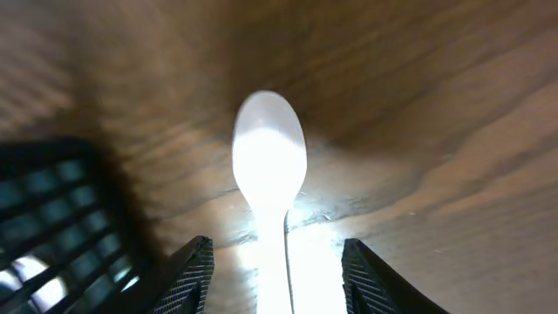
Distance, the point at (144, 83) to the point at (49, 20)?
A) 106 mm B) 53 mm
B
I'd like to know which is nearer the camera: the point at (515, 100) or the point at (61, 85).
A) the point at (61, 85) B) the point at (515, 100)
B
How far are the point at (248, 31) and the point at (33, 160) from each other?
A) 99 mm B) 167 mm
A
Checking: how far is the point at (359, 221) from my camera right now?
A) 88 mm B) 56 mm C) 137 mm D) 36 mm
C
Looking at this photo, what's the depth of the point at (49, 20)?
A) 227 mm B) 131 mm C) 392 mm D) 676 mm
B
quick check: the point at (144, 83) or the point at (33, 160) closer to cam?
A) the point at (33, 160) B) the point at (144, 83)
A
